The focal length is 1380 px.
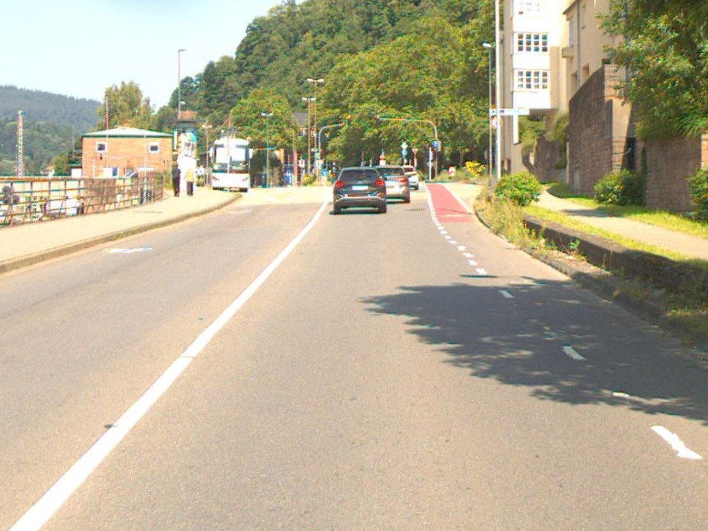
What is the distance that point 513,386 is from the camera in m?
9.81

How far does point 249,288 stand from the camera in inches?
694

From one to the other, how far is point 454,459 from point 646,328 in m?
6.53

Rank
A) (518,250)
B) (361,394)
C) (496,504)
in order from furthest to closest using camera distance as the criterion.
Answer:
(518,250), (361,394), (496,504)

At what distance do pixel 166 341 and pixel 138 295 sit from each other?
519 cm

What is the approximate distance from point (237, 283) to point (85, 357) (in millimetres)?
6599

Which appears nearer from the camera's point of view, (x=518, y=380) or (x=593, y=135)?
(x=518, y=380)

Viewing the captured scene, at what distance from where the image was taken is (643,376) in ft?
33.7

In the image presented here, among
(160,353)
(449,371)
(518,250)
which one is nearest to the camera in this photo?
(449,371)

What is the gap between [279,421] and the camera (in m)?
8.63

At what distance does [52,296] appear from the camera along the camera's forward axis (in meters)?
17.8

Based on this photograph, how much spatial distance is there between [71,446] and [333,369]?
3188 millimetres

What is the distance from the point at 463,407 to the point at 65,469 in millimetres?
2701

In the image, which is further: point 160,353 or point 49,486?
point 160,353

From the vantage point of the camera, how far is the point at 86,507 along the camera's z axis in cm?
659

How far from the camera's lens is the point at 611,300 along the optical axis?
16319mm

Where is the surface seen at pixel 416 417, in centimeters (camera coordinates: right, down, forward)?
(39, 90, 867)

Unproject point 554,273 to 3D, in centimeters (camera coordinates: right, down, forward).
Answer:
(298, 11, 2050)

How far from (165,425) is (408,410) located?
154 centimetres

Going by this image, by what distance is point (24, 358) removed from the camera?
11.7 meters

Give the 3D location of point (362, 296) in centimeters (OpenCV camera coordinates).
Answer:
(10, 35, 1676)

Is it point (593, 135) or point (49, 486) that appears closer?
point (49, 486)

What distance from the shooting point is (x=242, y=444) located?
7.99m
